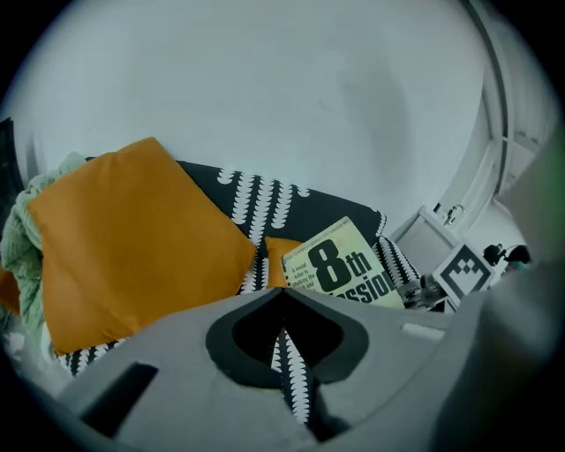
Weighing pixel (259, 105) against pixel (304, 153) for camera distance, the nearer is pixel (259, 105).
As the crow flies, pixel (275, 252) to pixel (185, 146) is 46 cm.
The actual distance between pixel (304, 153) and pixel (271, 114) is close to 16 cm.
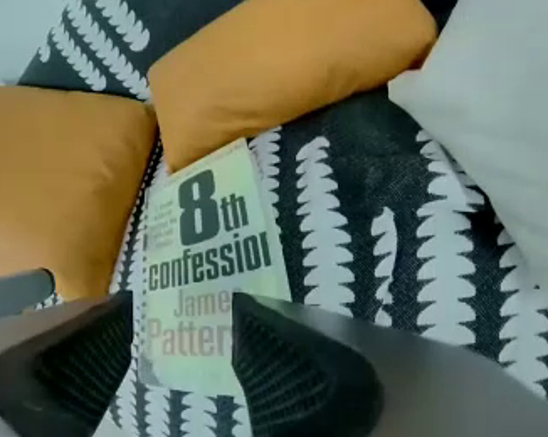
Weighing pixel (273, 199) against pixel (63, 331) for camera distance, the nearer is pixel (63, 331).
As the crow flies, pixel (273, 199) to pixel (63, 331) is 25 cm.
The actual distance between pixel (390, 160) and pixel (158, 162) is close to 37 cm.
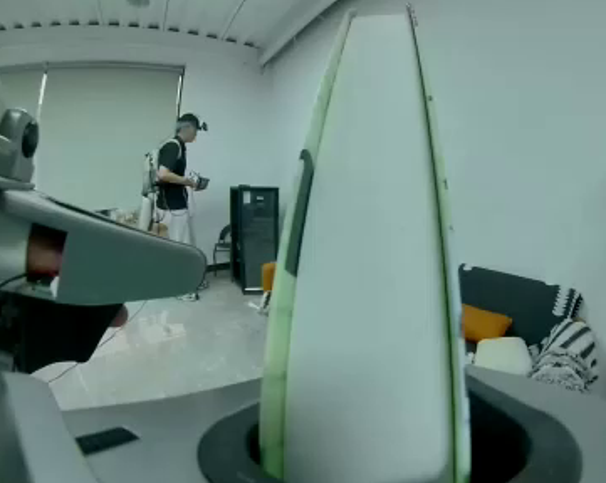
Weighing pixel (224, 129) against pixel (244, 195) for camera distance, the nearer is pixel (244, 195).
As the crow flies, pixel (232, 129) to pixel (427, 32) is 263 cm.
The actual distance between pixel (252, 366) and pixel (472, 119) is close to 185 cm.
